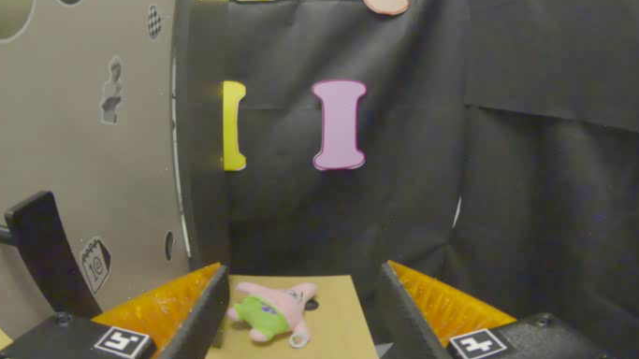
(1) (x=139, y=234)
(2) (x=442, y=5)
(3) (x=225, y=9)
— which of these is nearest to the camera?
(1) (x=139, y=234)

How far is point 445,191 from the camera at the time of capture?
0.954 m

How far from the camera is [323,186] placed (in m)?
0.954

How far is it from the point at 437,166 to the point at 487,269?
1.429 feet

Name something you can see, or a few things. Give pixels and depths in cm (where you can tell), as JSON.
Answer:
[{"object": "cabinet door", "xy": [49, 120]}, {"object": "plush toy", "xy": [271, 311], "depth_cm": 64.3}]

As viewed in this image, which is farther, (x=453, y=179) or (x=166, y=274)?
(x=453, y=179)

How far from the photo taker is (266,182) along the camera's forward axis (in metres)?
0.930

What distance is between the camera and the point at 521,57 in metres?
0.628

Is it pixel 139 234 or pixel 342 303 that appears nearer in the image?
pixel 139 234

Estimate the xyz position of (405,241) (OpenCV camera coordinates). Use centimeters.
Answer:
(30.3, 25.5, 101.5)

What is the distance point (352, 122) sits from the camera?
888 mm

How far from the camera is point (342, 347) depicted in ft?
2.058

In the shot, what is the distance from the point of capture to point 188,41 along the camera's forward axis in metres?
0.356

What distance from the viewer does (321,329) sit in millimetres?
695

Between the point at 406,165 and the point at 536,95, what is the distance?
483mm

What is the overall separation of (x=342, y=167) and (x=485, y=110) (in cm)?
49.9

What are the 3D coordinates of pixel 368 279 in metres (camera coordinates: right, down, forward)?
(0.187, 0.437, 1.080)

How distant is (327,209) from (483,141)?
1.842ft
